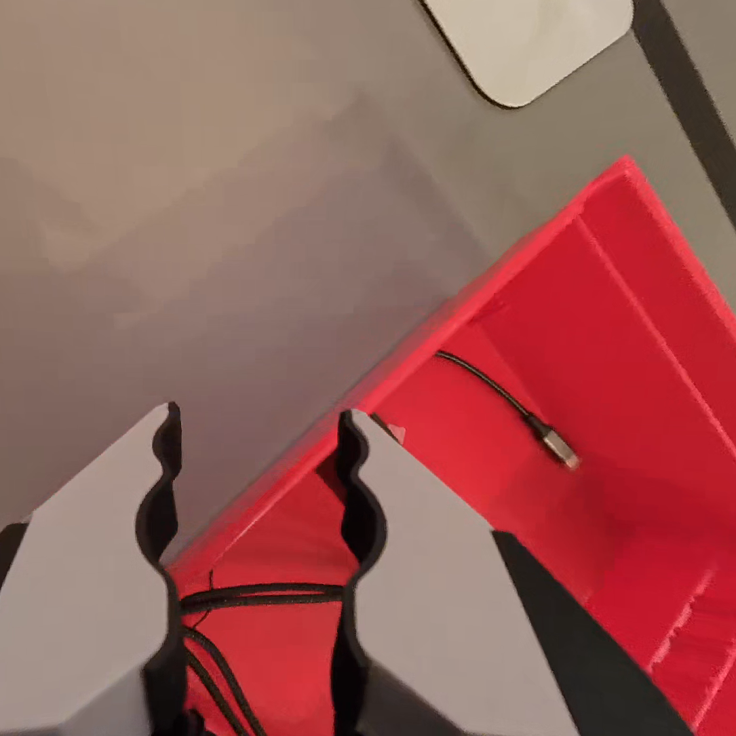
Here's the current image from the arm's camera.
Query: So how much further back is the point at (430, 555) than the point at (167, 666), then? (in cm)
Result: Approx. 2.6 centimetres.
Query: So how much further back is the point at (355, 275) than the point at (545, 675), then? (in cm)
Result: Approx. 23.8 centimetres.
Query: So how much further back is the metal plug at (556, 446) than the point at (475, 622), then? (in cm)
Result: Approx. 25.8 centimetres.
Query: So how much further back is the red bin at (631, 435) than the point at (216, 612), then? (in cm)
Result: Approx. 9.9 centimetres.
